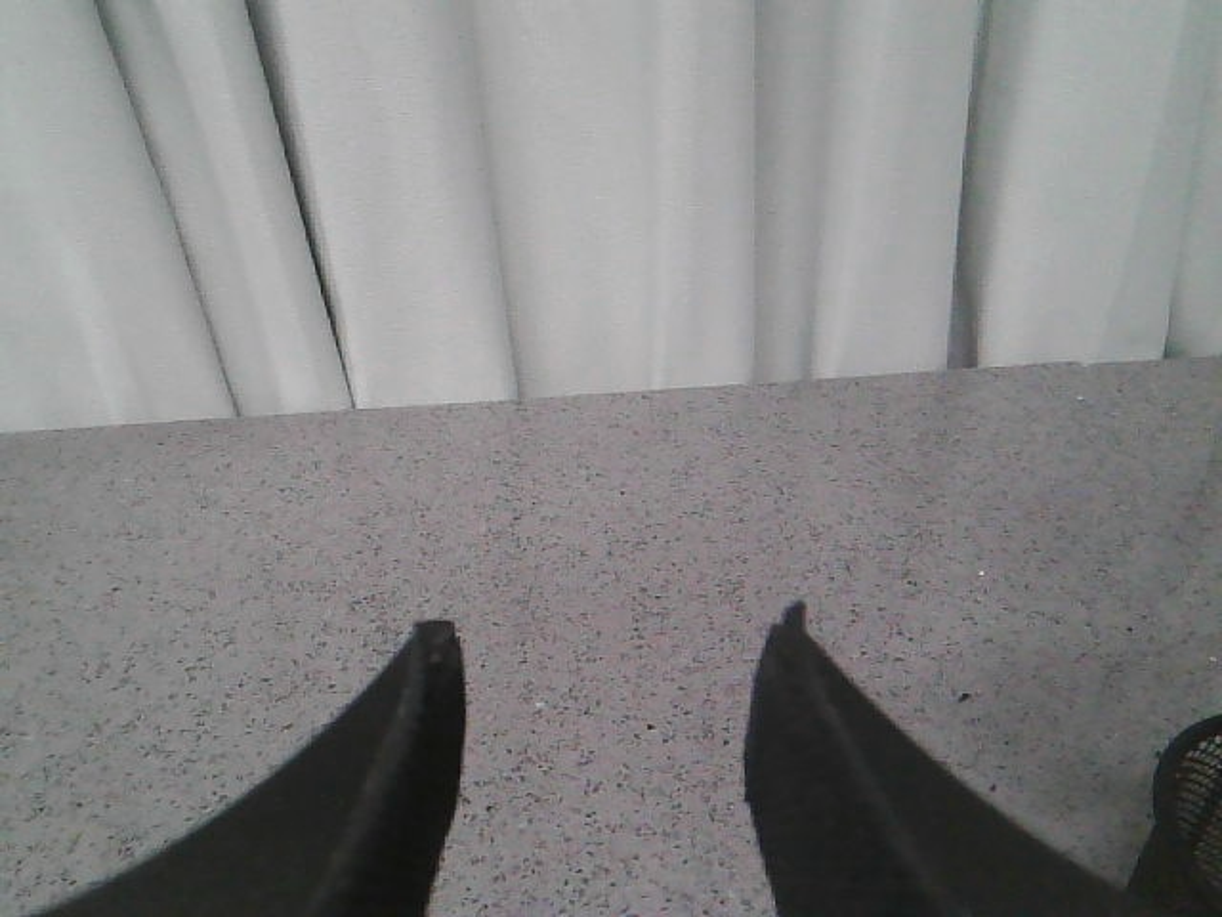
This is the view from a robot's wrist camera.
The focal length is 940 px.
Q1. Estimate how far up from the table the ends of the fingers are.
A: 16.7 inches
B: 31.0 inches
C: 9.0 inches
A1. C

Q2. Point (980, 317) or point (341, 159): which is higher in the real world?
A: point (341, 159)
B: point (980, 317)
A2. A

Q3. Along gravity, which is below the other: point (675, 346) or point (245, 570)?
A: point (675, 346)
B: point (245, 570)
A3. B

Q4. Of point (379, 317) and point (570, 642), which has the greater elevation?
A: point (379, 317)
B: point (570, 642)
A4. A

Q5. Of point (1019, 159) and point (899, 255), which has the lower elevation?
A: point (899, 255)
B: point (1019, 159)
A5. A

